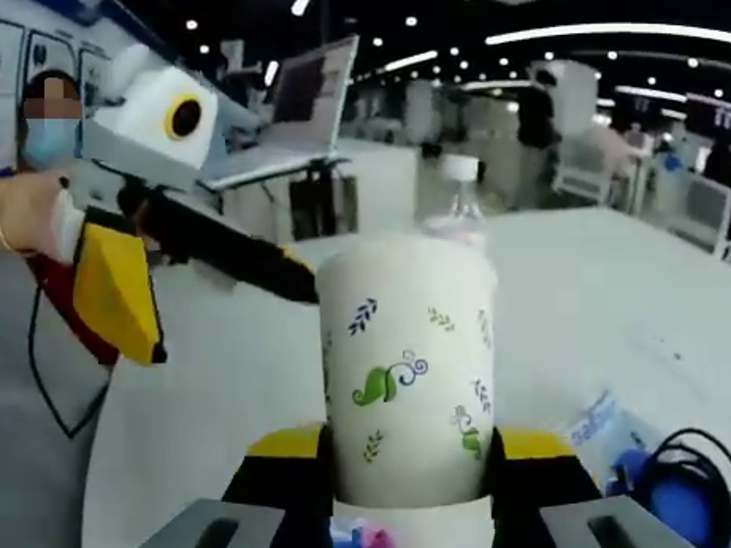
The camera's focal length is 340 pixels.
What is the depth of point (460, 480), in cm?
8.2
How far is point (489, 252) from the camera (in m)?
0.552
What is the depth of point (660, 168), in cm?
239.0
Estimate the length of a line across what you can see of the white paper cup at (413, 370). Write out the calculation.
Physical size ≈ 5.2 cm
Opposite edges: (322, 370), (493, 370)
Size in the image = 493 - 322 = 171 px
